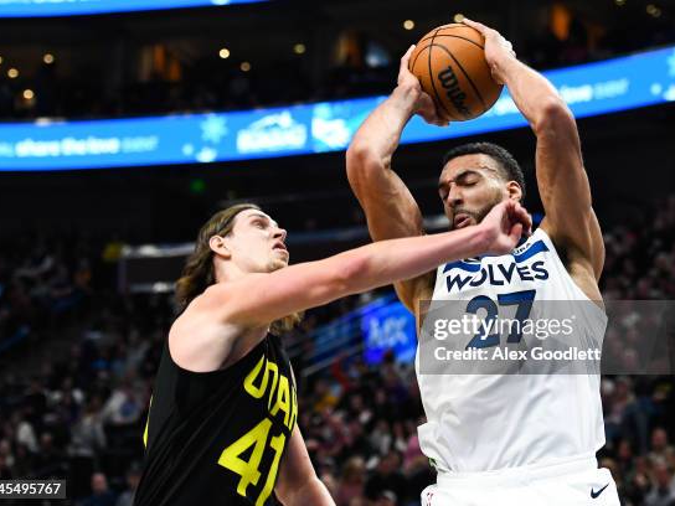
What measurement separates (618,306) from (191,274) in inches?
331

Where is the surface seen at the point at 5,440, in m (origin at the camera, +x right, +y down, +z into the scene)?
(-4.50, 2.55, 14.94)

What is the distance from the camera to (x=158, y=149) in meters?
22.6

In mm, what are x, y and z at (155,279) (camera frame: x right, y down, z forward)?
(-3594, 527, 21734)

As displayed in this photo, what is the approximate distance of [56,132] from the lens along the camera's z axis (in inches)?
908

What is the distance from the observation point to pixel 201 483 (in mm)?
3519

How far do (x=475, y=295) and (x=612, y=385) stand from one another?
8.22 metres

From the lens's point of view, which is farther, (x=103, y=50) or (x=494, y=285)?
(x=103, y=50)

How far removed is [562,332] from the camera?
388 cm

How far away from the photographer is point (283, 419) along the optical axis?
3.73 metres

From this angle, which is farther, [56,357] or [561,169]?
[56,357]

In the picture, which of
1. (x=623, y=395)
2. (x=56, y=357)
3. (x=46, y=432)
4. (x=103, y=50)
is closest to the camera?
(x=623, y=395)

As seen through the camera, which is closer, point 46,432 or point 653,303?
point 653,303

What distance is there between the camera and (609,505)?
3.71 meters

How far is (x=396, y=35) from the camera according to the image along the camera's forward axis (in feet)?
83.0

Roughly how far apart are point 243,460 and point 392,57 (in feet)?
73.6

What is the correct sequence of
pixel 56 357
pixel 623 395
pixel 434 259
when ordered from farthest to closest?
pixel 56 357 > pixel 623 395 > pixel 434 259

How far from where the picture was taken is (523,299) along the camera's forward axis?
3928mm

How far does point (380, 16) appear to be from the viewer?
2419 centimetres

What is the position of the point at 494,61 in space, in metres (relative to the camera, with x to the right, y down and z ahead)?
(0.61, -0.75, 4.27)

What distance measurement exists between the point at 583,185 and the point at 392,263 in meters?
1.10

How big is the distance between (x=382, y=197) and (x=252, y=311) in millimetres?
862

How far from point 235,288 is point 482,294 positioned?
0.96 meters
